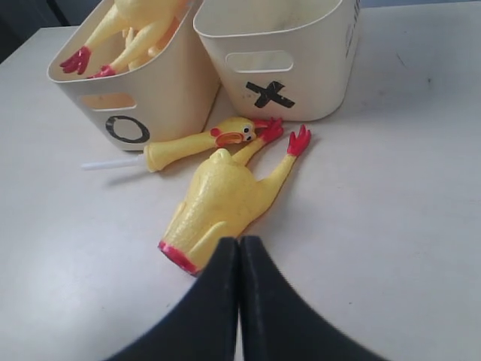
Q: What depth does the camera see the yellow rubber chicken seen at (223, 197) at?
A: Its depth is about 365 mm.
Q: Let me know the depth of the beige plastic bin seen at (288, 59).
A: Close to 433 mm.
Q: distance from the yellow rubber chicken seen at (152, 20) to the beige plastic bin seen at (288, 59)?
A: roughly 177 mm
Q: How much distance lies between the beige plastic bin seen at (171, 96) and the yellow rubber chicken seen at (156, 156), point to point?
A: Estimated: 80 mm.
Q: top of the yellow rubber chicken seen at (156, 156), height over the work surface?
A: It reaches 38 mm.
